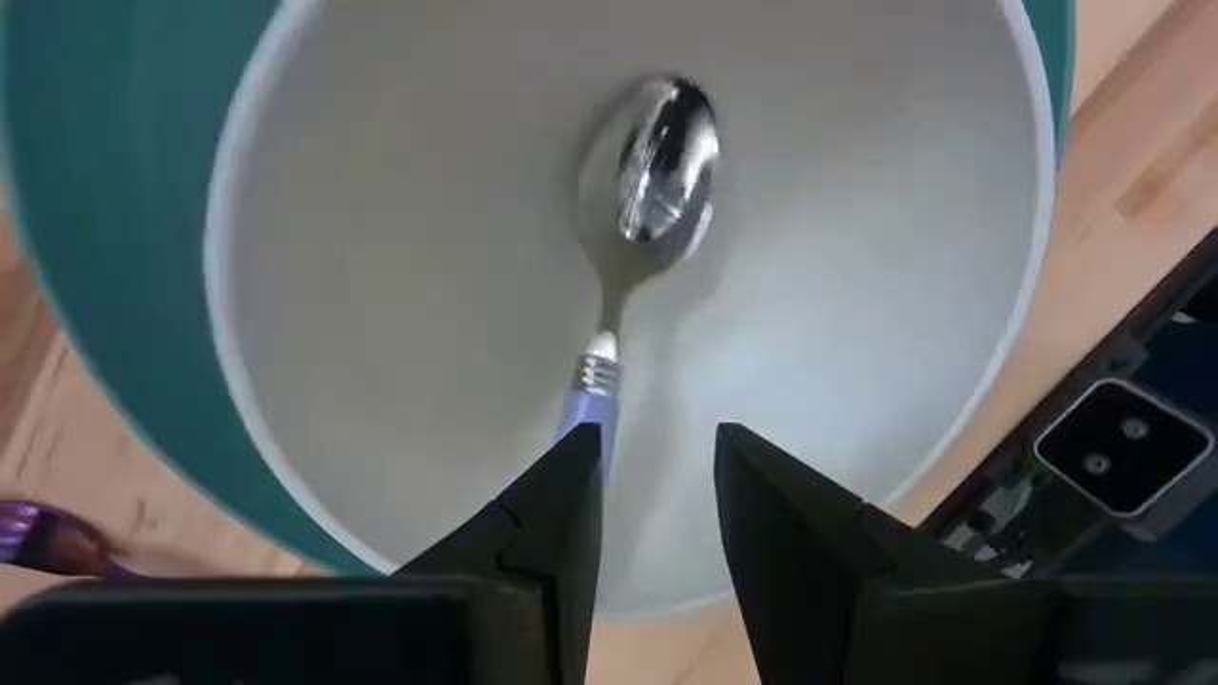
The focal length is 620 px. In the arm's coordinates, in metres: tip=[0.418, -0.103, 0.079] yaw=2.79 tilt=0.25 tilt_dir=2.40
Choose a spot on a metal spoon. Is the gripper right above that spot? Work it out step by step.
Metal spoon: at (648, 162)
Going straight down, the gripper lands at: (590, 308)
Offset right in the picture: about 0.014 m
Offset up in the picture: about 0.040 m
Picture right, in the arm's axes = (cos(yaw), sin(yaw)) = (cos(2.79), sin(2.79)) = (-0.939, 0.344)
Picture up, in the arm's axes = (-sin(yaw), cos(yaw)) = (-0.344, -0.939)
Move = offset right * picture right + offset up * picture up = 0.014 * (-0.939, 0.344) + 0.040 * (-0.344, -0.939) = (-0.027, -0.033) m
Target = tip + move = (0.418, -0.103) + (-0.027, -0.033) = (0.391, -0.136) m
Distance to move = sqrt((-0.027)^2 + (-0.033)^2) = 0.043 m
Lined up (within 0.02 m)? 0.043 >= 0.02, so no
